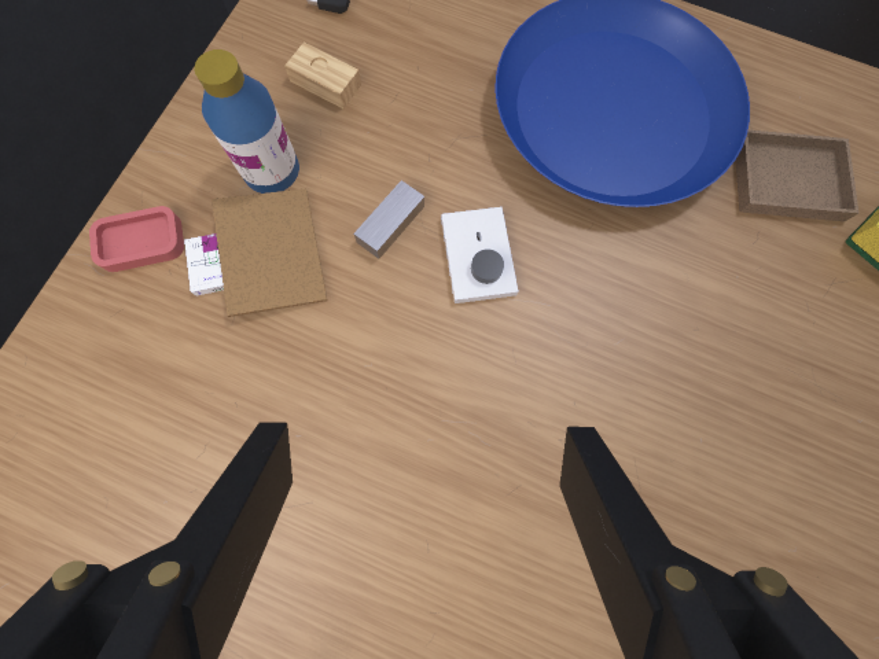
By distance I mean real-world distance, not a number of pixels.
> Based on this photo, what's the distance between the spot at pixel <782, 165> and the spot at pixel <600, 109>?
18 cm
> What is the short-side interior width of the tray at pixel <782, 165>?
7 cm
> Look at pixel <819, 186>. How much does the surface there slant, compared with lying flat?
0°
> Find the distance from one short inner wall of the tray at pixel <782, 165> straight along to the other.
9 cm
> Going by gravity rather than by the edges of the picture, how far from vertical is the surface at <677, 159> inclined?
90°
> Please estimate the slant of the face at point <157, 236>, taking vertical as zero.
90°
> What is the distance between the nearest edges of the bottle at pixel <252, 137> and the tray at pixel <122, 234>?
7 cm
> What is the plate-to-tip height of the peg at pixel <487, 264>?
1 cm
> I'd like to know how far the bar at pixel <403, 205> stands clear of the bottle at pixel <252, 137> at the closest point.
9 cm
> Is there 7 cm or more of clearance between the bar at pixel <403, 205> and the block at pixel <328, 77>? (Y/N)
Y
